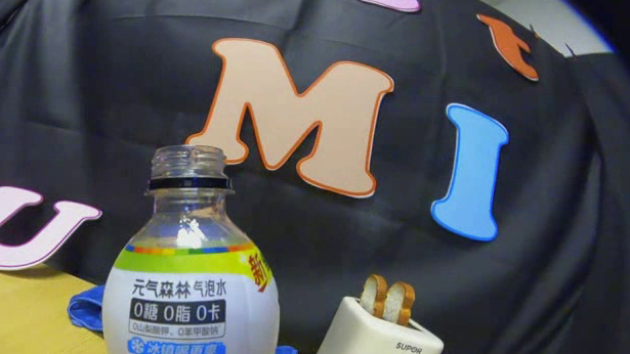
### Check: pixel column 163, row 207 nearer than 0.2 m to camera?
yes

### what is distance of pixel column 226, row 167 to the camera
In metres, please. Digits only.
0.620

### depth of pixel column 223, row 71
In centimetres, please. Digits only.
63.3

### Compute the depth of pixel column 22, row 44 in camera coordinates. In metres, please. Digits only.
0.620

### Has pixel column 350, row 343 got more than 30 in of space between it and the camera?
no

